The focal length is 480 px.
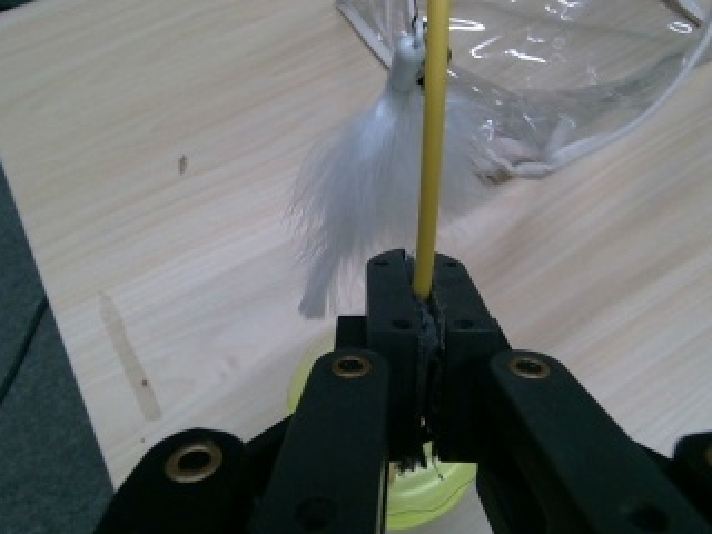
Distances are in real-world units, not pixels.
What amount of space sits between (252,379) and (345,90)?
223 millimetres

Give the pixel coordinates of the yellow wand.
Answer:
(432, 143)

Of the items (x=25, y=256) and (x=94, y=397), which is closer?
(x=94, y=397)

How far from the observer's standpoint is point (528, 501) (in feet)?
0.212

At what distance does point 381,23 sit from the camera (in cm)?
39.2

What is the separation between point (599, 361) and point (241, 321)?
0.219 m

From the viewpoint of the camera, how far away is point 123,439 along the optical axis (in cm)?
27.6

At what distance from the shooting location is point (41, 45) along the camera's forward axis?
395 millimetres

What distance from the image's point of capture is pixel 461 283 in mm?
107

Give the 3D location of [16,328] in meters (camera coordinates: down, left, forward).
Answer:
(0.120, 0.665, 0.960)

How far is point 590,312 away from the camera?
0.296m

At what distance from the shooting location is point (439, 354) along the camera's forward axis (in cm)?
8.9

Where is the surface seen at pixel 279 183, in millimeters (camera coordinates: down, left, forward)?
(-58, 53, 338)

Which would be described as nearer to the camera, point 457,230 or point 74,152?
point 457,230

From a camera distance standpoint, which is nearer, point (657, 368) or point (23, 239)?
point (657, 368)

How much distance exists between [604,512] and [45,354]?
109.5 cm

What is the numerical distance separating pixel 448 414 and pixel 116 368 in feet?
0.865

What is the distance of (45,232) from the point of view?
328 mm
